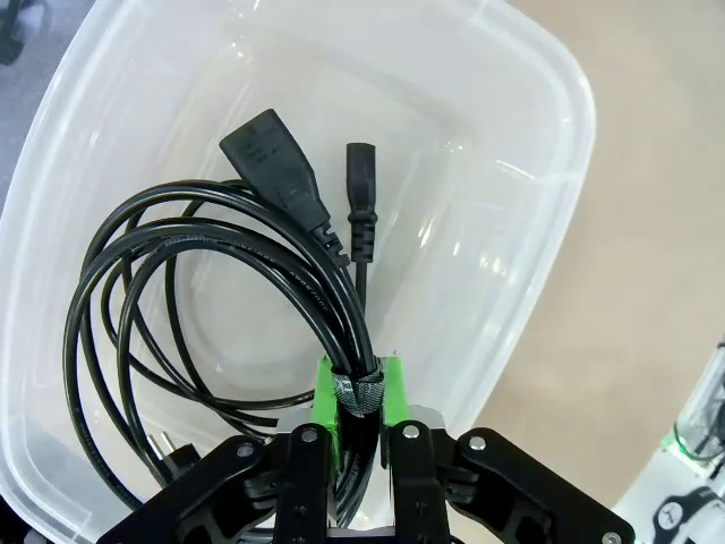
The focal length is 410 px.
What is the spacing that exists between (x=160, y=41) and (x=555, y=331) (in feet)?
1.013

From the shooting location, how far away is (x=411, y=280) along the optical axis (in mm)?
259

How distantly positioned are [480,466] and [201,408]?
21.7 centimetres

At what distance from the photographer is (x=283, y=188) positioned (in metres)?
0.128

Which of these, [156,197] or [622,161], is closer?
[156,197]

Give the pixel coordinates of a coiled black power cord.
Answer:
(338,309)

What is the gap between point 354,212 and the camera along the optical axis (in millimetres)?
214

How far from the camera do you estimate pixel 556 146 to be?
150 millimetres

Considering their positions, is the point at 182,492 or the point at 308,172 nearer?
the point at 182,492

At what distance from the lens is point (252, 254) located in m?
0.129

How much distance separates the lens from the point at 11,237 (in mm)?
133

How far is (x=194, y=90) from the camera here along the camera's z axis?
21.1cm

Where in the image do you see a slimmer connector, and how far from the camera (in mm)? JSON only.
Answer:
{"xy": [360, 196], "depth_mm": 210}

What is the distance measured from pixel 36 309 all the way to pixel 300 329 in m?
0.157

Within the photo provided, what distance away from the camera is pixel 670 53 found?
0.248 m

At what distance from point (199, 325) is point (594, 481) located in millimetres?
361

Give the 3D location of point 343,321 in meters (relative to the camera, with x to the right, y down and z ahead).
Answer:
(-0.005, 0.013, 0.130)

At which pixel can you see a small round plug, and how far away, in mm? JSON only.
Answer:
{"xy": [176, 459], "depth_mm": 219}

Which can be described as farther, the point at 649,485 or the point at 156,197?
the point at 649,485

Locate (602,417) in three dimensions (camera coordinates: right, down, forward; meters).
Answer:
(0.206, 0.117, 0.294)
